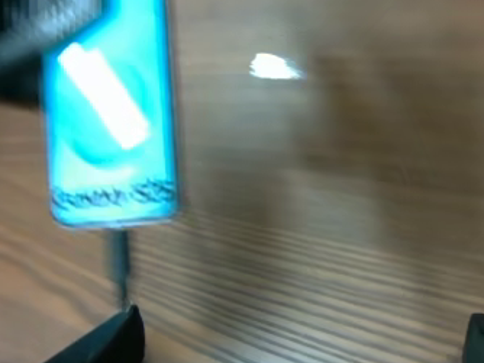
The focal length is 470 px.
Q1. For the phone, what's the left/right correction for the gripper?
1) 3.5 inches to the right 2) 3.5 inches to the left
A1. 2

Q2. Say whether I should move up or down, in my camera's view, to point at the phone.
1) up 2) down
A2. 1

Q3. Approach-axis distance from fingertips to the phone, please.
1) 25.6 inches 2) 11.8 inches 3) 5.4 inches
A3. 3

